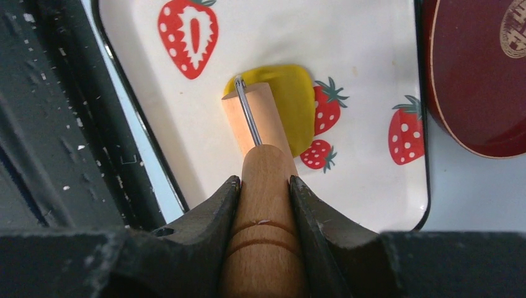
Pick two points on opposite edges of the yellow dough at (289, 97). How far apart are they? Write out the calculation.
True size ≈ 7.9 cm
Opposite edges: (269, 65), (313, 134)
Size in pixels = sqrt((313 - 269)^2 + (134 - 65)^2) = 82 px
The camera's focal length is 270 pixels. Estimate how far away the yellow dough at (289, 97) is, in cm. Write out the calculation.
Depth = focal length * true size / size in pixels = 270 * 7.9 / 82 = 26.0 cm
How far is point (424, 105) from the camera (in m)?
0.285
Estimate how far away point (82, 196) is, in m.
0.228
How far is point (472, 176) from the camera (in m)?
0.353
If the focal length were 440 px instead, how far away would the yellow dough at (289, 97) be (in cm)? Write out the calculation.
Depth = focal length * true size / size in pixels = 440 * 7.9 / 82 = 42.4 cm
